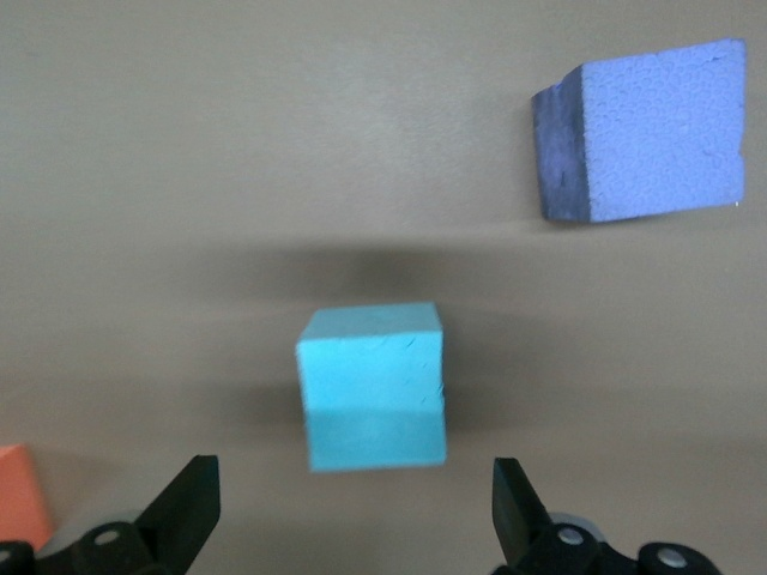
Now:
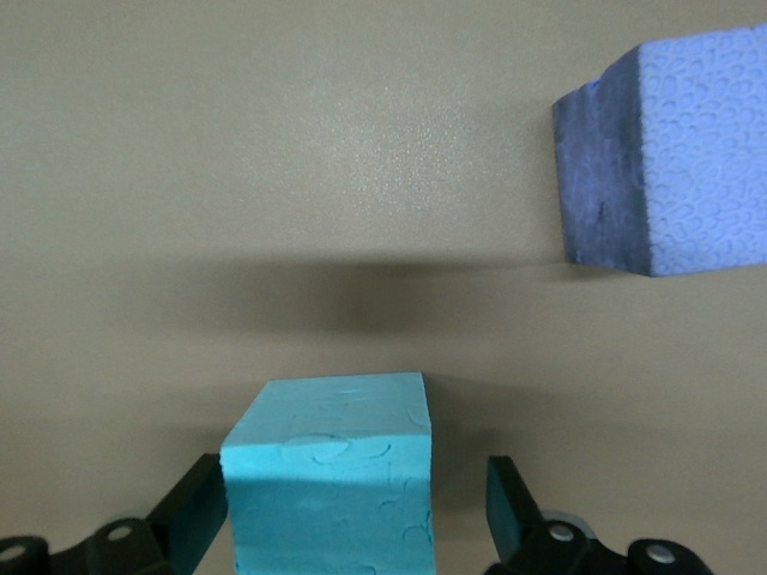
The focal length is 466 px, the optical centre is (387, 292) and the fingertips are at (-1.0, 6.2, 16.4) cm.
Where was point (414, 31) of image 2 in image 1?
[427, 42]
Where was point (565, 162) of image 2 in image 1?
[540, 141]
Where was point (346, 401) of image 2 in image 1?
[379, 318]
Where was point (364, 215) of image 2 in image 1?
[390, 182]
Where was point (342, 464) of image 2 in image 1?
[381, 352]
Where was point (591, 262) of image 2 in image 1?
[557, 216]
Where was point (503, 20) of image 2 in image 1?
[495, 33]
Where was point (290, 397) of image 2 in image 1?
[338, 316]
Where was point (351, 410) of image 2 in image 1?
[383, 322]
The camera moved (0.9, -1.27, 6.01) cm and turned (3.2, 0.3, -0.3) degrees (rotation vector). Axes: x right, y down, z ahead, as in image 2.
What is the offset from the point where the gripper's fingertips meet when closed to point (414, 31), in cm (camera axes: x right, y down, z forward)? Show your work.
Same point in image 1: (427, 42)
Lens distortion: small
Without the rotation = (427, 42) rotated by (-3.2, -0.3, 0.3) degrees = (425, 75)
Disparity in y = 75 - 31 = 44 px
Pixels from centre = 75 - 292 = -217 px
Depth = (focal length · move down - pixels from centre · move ahead) / disparity = (466 · (-1.27) - (-217) · 6.01) / 44 = (-591.82 - (-1304.17)) / 44 = 712.35 / 44 = 16.2 cm
Right of the camera = (x - centre x) · depth / focal length = (414 - 387) · 16.2 / 466 = 0.9 cm
Down from the camera = (y - centre y) · depth / focal length = (31 - 292) · 16.2 / 466 = -9.1 cm
Offset = (right, down, depth) - fingertips = (0.9, -9.1, 16.2) - (-1.0, 6.2, 16.4) = (1.9, -15.3, -0.2) cm
Is that point where the fingertips would close? no
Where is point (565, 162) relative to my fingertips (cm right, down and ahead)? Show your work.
Same point in image 1: (540, 141)
Lens distortion: small
Without the rotation = (540, 141) rotated by (-3.2, -0.3, 0.3) degrees = (536, 170)
Disparity in x = 536 - 565 = -29 px
Pixels from centre = 536 - 387 = 149 px
Depth = (focal length · move right - pixels from centre · move ahead) / disparity = (466 · 0.9 - 149 · 6.01) / (-29) = (419.4 - 895.49) / (-29) = -476.09 / (-29) = 16.4 cm
Right of the camera = (x - centre x) · depth / focal length = (565 - 387) · 16.4 / 466 = 6.3 cm
Down from the camera = (y - centre y) · depth / focal length = (162 - 292) · 16.4 / 466 = -4.6 cm
Offset = (right, down, depth) - fingertips = (6.3, -4.6, 16.4) - (-1.0, 6.2, 16.4) = (7.3, -10.8, 0.0) cm
Is that point where the fingertips would close? no
